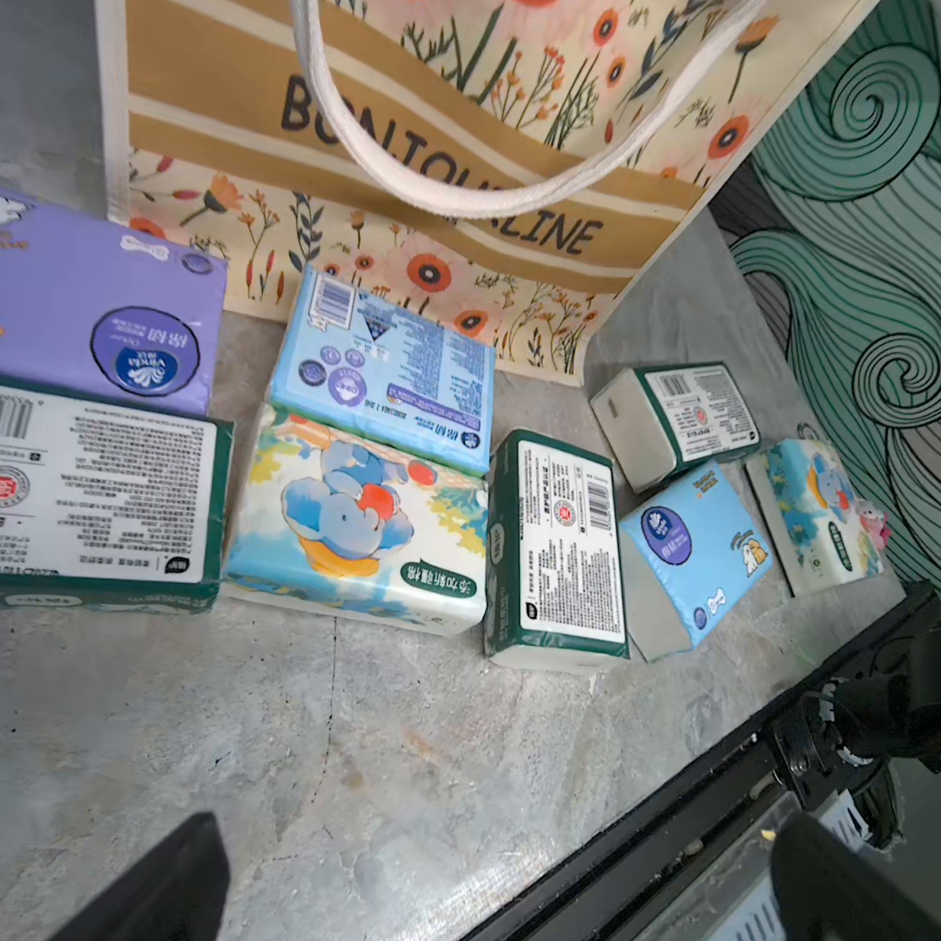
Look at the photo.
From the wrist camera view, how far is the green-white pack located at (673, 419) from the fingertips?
Something like 0.418 m.
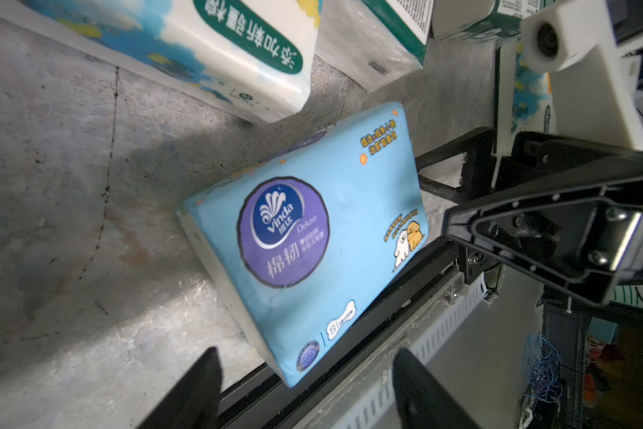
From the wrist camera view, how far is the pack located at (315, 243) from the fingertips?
Something like 0.048 m.
